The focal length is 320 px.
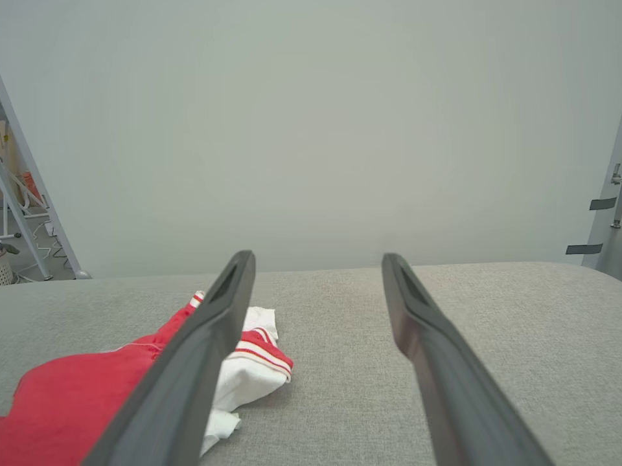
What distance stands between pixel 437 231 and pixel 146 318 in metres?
0.537

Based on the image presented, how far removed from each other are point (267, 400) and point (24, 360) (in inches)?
11.44

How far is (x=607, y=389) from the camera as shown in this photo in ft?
0.832

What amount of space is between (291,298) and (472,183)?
1.363 feet

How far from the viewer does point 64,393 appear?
199 millimetres

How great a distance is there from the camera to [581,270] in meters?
0.442

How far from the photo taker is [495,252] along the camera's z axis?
0.646 m

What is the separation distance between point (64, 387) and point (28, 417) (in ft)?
0.079

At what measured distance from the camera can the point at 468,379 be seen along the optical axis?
0.213ft

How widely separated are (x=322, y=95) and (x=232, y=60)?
0.173 m

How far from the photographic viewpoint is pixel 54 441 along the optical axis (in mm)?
178

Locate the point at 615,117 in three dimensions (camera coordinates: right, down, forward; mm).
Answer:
(510, -194, 516)

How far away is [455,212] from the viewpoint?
62.4 cm

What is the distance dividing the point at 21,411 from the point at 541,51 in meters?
0.739

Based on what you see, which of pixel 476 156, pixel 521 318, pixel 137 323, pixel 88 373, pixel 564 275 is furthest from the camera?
pixel 476 156

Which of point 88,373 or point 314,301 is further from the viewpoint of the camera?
point 314,301

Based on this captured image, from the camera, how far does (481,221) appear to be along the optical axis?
0.625m

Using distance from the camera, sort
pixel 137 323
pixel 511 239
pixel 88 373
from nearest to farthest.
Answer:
pixel 88 373
pixel 137 323
pixel 511 239

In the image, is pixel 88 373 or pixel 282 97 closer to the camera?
pixel 88 373

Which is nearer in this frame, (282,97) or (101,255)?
(282,97)

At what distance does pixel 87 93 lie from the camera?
62.2 centimetres

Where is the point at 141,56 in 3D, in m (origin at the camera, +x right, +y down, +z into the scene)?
(-0.317, -0.331, 0.578)

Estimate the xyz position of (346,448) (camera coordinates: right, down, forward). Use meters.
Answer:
(0.026, 0.155, 0.228)
